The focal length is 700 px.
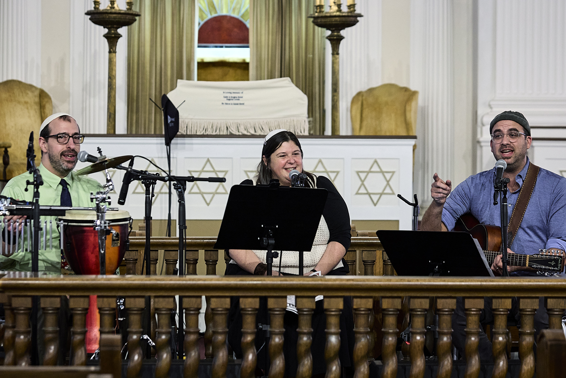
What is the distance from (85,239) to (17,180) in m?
0.99

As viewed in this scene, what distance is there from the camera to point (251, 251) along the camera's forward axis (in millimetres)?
3561

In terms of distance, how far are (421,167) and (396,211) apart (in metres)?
2.43

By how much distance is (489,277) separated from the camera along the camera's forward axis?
8.20 feet

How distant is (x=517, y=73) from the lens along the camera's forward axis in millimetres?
8447

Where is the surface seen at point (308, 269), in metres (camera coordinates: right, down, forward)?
(0.13, 0.42, 3.61)

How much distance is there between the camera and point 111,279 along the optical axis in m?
2.44

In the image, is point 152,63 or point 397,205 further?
point 152,63

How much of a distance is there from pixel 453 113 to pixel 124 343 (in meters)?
6.67

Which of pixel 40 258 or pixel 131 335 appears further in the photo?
pixel 40 258

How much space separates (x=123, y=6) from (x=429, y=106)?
4215 millimetres

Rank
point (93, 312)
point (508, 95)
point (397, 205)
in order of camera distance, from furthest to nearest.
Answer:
point (508, 95) > point (397, 205) > point (93, 312)

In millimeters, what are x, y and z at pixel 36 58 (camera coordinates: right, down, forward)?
(-3177, -1675, 8991)

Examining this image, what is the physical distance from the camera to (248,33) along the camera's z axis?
11.3 metres

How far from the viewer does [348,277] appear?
8.23 ft

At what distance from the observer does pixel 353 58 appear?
9177 millimetres

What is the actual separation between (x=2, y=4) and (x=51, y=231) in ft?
21.3

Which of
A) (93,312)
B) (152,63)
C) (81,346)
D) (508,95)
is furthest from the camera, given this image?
(152,63)

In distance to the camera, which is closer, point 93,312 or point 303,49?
point 93,312

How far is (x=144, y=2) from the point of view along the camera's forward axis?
34.2 ft

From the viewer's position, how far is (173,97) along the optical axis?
27.6ft

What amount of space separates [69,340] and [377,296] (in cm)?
165

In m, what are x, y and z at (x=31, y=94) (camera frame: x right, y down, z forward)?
(-3.05, -1.14, 8.46)
